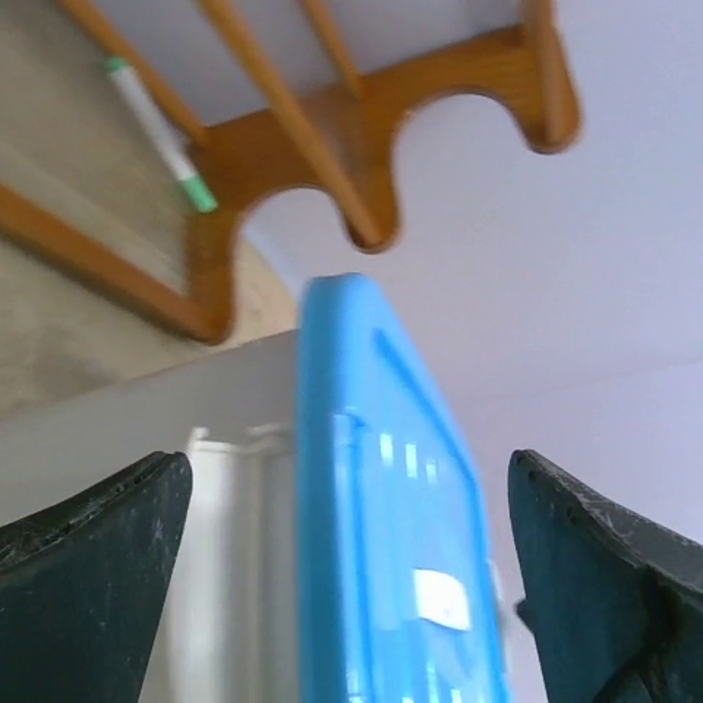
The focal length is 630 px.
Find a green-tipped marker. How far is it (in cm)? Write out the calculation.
Location: (125, 79)
Endpoints: (112, 58), (209, 211)
Size in pixels = sqrt((209 - 112)**2 + (211 - 58)**2) = 181 px
Actual size ~ 12.2 cm
Distance from the camera = focal length * actual size / size in pixels = 630 * 12.2 / 181 = 42.5 cm
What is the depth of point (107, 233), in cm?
40.0
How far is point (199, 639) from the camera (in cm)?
17.8
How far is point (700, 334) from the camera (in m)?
0.947
